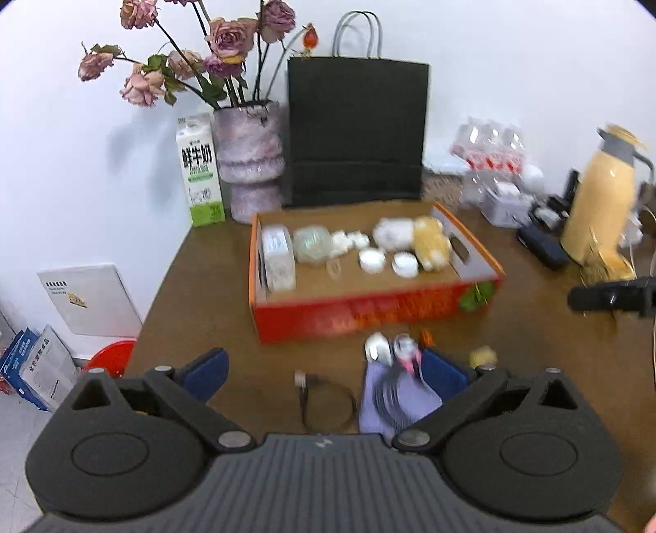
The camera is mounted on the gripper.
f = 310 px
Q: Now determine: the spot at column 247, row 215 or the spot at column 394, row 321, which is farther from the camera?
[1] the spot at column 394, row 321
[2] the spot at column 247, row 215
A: [2] the spot at column 247, row 215
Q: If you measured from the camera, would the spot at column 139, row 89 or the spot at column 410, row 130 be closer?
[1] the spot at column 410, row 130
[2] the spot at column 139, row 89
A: [2] the spot at column 139, row 89
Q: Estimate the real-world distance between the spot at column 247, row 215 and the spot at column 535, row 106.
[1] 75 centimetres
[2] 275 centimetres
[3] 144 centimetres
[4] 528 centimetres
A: [1] 75 centimetres
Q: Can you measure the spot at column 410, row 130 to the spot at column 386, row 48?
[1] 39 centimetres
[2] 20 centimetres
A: [2] 20 centimetres
